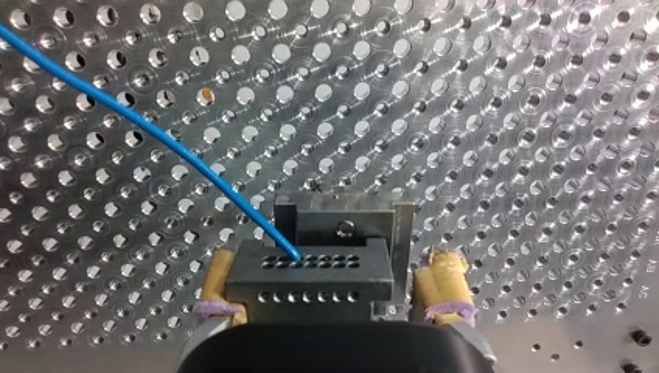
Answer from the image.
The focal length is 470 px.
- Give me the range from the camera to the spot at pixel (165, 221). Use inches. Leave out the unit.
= 11
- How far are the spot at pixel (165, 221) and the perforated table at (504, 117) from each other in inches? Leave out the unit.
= 8
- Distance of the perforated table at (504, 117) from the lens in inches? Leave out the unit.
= 10
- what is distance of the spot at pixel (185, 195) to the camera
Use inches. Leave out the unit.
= 11
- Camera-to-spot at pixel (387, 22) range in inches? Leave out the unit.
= 9
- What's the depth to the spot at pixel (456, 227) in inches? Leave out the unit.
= 11
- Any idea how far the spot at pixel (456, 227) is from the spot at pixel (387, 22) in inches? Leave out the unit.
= 5
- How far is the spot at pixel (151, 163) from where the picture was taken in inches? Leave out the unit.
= 10
